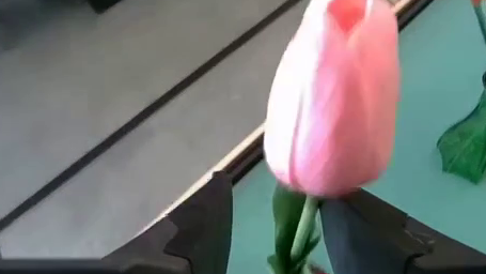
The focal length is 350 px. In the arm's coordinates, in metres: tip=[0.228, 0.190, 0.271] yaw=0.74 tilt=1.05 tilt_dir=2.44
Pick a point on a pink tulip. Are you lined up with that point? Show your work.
Pink tulip: at (332, 91)
Where the gripper would land if lowered straight down: (276, 186)
Gap right in the image ≈ 0.019 m
Gap up in the image ≈ -0.001 m
Image right, in the arm's axes = (cos(yaw), sin(yaw)) = (cos(0.74), sin(0.74)) = (0.738, 0.674)
Image up, in the arm's axes = (-sin(yaw), cos(yaw)) = (-0.674, 0.738)
Move = gap right · image right + gap up · image up = 0.019 · (0.738, 0.674) + (-0.001) · (-0.674, 0.738) = (0.015, 0.012) m
New position = tip + move = (0.228, 0.190) + (0.015, 0.012) = (0.243, 0.202) m
Distance to move = √(0.015² + 0.012²) = 0.019 m
Lined up (within 0.02 m)? 0.019 < 0.02, so yes
